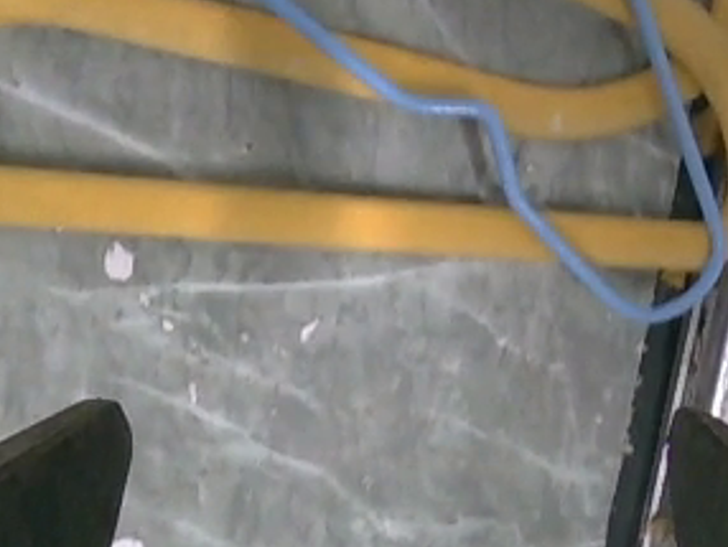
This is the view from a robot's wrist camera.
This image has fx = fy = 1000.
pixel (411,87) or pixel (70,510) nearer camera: pixel (70,510)
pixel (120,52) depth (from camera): 22 centimetres
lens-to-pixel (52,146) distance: 22 centimetres
